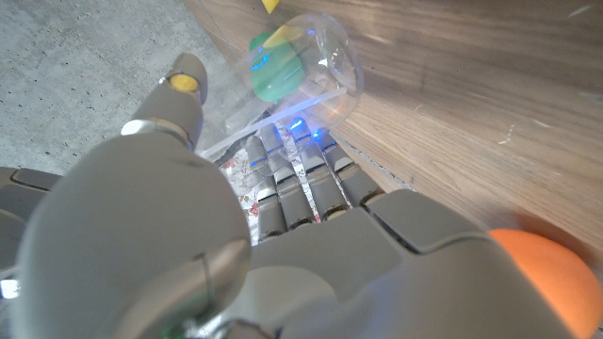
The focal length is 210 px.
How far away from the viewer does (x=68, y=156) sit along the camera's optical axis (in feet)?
2.179

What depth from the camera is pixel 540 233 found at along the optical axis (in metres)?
0.164

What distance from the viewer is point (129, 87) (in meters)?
0.661

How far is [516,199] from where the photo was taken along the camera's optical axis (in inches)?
6.27

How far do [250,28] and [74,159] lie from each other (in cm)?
73.8

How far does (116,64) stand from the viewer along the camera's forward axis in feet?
2.029

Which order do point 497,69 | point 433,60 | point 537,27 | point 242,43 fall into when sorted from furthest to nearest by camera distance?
point 242,43 → point 433,60 → point 497,69 → point 537,27

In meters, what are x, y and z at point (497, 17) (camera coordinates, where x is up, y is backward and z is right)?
(0.064, -0.093, 0.088)

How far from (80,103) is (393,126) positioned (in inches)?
33.32

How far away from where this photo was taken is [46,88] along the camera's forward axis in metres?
0.565

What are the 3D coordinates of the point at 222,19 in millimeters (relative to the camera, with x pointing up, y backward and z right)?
(295, -436, -153)

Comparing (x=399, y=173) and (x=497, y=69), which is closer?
(x=497, y=69)

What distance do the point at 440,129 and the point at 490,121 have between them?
0.039 metres

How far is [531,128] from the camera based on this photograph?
11.5 centimetres

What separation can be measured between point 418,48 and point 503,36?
0.145 feet

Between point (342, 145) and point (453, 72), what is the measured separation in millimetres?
280

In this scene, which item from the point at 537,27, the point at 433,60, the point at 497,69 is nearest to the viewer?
the point at 537,27

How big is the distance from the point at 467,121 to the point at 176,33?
806mm

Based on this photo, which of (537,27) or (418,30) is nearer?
(537,27)

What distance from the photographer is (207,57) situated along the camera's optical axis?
0.744 meters

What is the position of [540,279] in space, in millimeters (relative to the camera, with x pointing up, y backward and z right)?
(-65, -142, 163)

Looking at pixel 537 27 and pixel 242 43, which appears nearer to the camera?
pixel 537 27

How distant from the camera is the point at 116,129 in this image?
0.699 metres
